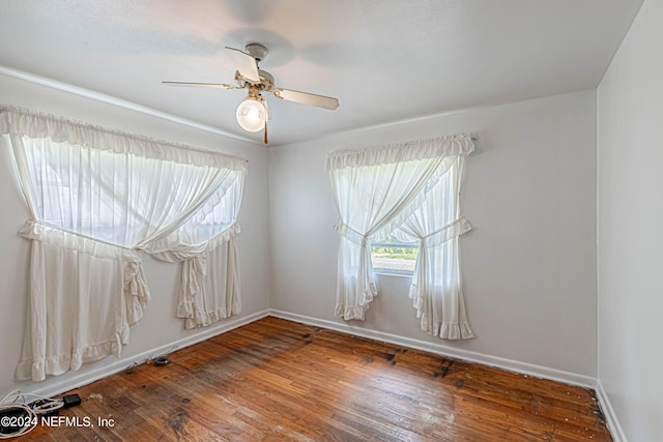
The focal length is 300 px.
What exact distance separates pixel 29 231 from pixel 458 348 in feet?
12.4

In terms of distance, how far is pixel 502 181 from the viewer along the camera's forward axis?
2783 mm

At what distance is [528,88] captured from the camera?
2416 mm

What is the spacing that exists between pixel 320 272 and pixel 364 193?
1.22 metres

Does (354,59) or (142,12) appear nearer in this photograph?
(142,12)

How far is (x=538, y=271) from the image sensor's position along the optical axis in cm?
264

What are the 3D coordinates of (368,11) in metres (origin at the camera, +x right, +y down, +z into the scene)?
(0.18, -1.05, 1.52)

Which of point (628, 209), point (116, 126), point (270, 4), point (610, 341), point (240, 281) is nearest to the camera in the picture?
point (270, 4)

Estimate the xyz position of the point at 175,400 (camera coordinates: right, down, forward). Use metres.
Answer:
(-1.21, 1.39, 2.35)

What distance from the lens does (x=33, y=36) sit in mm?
1724

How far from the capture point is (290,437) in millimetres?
1948

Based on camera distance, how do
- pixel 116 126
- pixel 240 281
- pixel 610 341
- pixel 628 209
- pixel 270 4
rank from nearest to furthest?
pixel 270 4 → pixel 628 209 → pixel 610 341 → pixel 116 126 → pixel 240 281

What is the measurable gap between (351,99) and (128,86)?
180 cm

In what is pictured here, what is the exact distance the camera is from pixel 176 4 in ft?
4.78

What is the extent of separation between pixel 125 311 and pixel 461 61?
3430 millimetres

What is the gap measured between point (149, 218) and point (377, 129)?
2.57 m

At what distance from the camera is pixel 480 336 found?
291cm

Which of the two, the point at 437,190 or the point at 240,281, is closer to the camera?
the point at 437,190

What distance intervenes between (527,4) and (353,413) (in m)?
2.67

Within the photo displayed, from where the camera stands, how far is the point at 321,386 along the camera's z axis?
8.34ft

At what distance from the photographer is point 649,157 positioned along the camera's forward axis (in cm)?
147

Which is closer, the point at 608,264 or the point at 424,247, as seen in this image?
the point at 608,264

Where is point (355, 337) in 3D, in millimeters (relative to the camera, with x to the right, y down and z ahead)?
(288, 1387, 3574)
